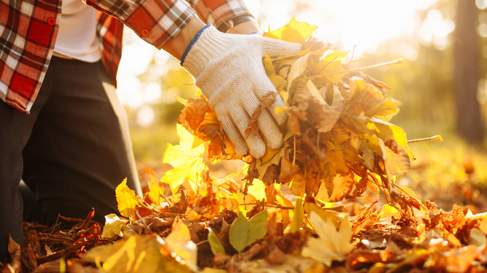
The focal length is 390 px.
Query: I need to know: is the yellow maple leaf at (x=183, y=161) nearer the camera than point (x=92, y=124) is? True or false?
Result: true
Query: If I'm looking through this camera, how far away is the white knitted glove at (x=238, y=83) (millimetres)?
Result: 551 millimetres
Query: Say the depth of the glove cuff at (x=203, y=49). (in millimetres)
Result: 573 millimetres
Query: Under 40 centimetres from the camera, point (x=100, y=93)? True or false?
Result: false
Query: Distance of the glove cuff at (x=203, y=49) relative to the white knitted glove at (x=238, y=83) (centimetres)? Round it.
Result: 8 centimetres
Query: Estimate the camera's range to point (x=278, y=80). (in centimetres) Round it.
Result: 56 centimetres
